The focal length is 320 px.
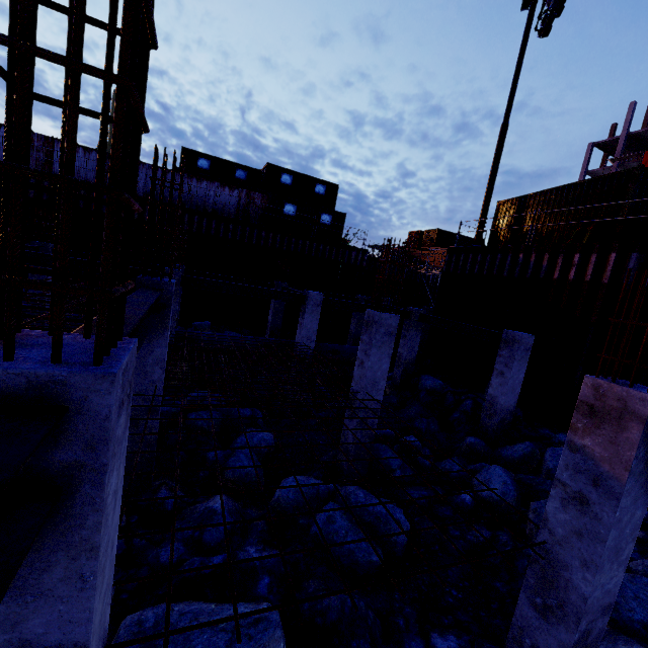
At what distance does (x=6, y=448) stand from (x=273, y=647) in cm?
333

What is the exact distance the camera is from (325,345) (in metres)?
15.3

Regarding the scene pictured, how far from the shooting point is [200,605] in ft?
11.1

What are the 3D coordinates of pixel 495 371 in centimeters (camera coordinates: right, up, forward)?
(543, -149, 1025)

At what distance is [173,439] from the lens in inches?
340

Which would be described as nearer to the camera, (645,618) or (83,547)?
(83,547)

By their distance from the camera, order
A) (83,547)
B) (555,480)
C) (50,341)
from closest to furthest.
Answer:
1. (83,547)
2. (50,341)
3. (555,480)

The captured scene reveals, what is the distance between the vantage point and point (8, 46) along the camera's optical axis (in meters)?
1.08

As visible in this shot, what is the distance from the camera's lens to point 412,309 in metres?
14.3

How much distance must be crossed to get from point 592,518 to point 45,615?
15.1 feet

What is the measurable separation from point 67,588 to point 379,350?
22.6 feet

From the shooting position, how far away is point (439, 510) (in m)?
7.38

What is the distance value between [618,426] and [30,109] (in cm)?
513

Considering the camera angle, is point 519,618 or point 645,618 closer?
point 519,618

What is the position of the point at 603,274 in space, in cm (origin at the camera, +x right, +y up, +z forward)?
(865, 152, 1002)

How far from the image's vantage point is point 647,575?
16.7 ft

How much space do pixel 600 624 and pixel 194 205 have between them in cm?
2356

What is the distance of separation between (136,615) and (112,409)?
3.16 m

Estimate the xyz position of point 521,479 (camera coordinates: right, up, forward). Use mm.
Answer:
(4530, -3556, 7414)

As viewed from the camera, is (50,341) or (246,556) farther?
(246,556)

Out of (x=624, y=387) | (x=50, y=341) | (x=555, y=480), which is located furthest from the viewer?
(x=555, y=480)

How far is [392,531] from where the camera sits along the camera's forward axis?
5.97 m

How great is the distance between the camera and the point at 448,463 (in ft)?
30.3
